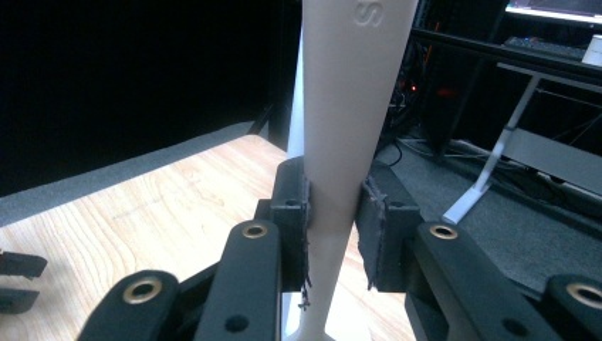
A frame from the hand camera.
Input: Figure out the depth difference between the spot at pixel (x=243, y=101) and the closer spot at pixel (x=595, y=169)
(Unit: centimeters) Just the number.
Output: 55.1
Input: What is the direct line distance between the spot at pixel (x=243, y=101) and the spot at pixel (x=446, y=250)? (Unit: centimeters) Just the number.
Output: 175.1
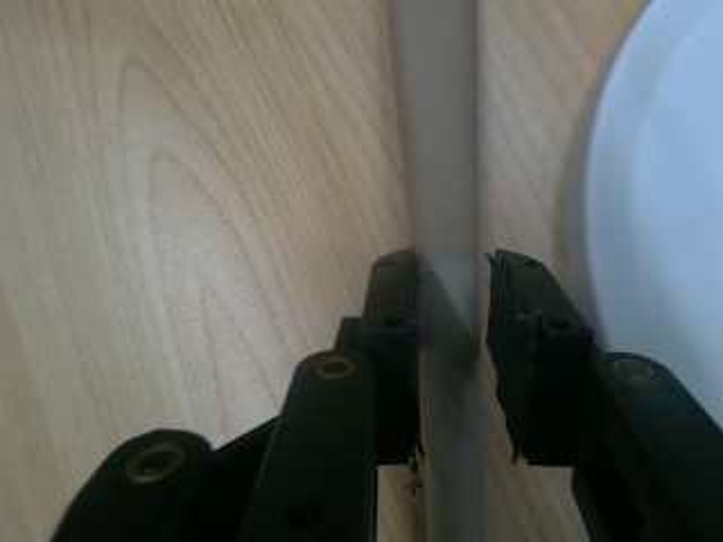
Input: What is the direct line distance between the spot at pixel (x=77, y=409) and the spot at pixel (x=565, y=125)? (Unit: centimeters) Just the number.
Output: 14.6
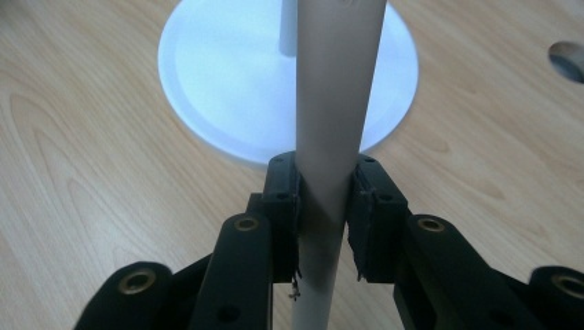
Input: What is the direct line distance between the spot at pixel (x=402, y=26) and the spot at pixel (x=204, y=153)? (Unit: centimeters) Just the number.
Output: 20.1
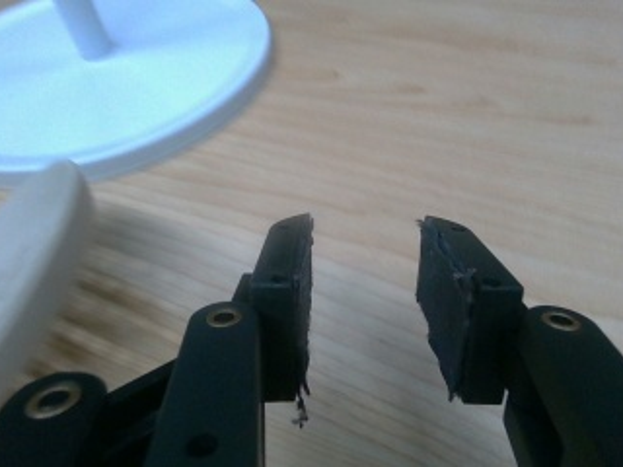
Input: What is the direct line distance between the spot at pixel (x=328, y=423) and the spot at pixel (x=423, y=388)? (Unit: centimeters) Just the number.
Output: 3.2
